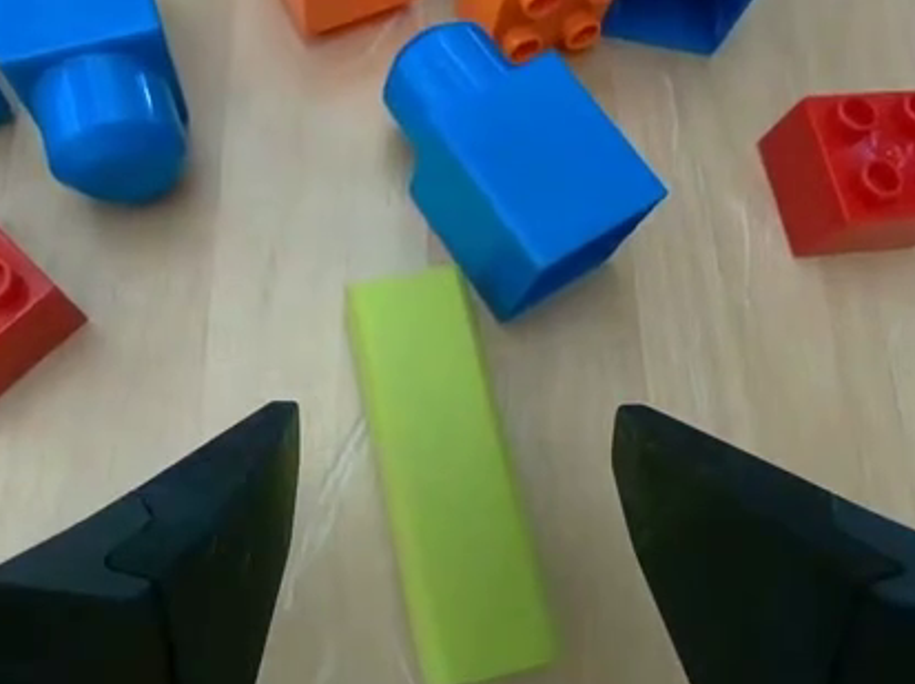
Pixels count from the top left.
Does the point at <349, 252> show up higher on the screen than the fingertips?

Yes

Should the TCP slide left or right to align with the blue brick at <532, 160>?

Right

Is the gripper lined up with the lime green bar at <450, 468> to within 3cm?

Yes

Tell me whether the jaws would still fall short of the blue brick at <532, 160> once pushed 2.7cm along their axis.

Yes

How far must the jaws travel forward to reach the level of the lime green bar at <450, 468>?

18mm

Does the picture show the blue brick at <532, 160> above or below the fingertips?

Above

